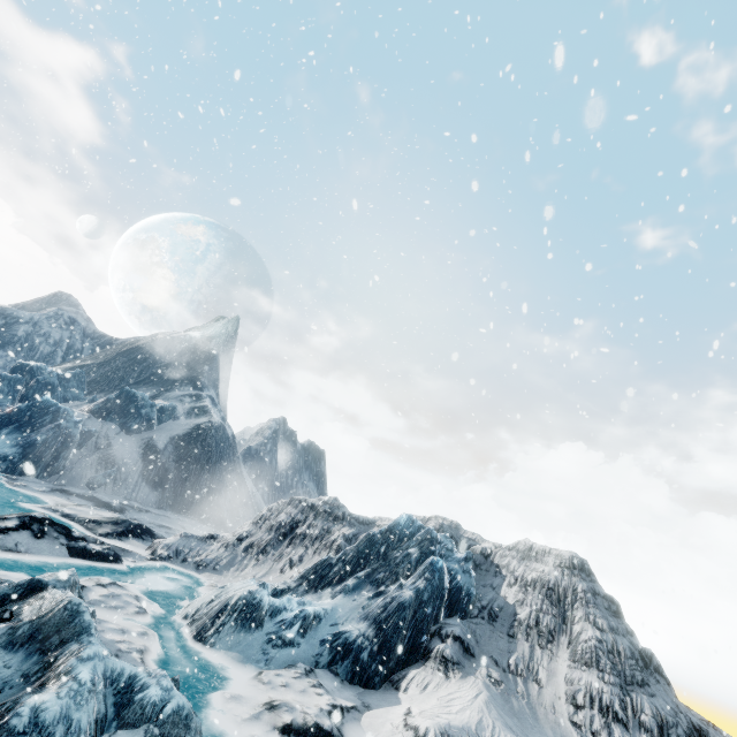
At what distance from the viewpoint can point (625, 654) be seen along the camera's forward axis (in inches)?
436

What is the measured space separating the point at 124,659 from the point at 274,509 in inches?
557

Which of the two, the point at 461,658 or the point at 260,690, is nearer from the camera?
the point at 260,690

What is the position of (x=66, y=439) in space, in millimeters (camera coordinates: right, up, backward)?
(-25289, -5925, -30828)

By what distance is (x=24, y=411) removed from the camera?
3036cm

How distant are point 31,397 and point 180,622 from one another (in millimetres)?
44741

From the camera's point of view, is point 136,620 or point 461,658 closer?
point 136,620

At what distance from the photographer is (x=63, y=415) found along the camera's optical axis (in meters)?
32.3

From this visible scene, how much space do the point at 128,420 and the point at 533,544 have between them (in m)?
39.5

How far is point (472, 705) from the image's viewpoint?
9172mm

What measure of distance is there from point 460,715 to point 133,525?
18017mm

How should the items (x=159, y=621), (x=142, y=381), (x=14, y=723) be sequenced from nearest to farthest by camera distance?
(x=14, y=723) < (x=159, y=621) < (x=142, y=381)

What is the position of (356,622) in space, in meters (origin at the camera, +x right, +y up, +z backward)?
(-0.39, -8.16, -11.84)

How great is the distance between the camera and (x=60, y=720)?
4.79 meters

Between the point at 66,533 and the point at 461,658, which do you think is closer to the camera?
the point at 461,658

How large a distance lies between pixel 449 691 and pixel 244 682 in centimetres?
535

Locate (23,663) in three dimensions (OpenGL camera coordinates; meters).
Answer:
(-5.11, -4.38, -5.46)

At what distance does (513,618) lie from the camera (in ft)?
41.8

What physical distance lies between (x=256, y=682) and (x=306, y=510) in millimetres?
12526

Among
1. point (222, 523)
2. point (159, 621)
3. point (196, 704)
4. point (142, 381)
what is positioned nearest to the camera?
point (196, 704)

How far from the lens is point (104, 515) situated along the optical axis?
20953 mm

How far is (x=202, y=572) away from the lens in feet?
55.2

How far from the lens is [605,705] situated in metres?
9.76
